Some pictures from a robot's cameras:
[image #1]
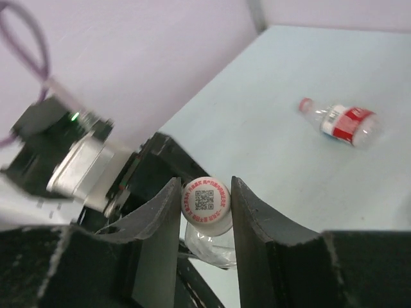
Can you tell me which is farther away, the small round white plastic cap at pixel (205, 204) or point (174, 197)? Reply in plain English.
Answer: Looks like the small round white plastic cap at pixel (205, 204).
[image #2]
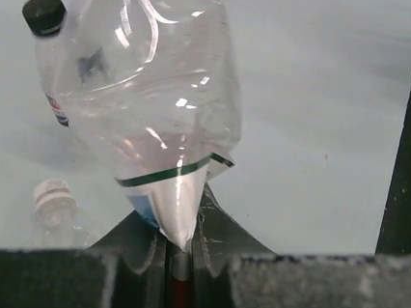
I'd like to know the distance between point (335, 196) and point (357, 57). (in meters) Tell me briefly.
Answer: Close to 0.17 m.
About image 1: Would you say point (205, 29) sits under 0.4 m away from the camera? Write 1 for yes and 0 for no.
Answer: 0
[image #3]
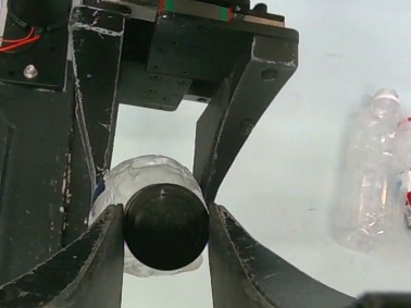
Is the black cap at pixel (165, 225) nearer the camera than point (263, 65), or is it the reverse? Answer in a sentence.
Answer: The closer one is the black cap at pixel (165, 225).
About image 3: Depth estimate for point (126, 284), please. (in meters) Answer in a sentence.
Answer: The depth is 0.09 m.
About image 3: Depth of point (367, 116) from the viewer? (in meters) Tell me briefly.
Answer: Close to 0.56 m.
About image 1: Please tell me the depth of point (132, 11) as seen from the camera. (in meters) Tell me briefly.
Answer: 0.65 m or so.
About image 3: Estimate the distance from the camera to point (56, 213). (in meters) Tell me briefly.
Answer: About 0.39 m.
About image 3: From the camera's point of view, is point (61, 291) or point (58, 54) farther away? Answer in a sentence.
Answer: My answer is point (58, 54).
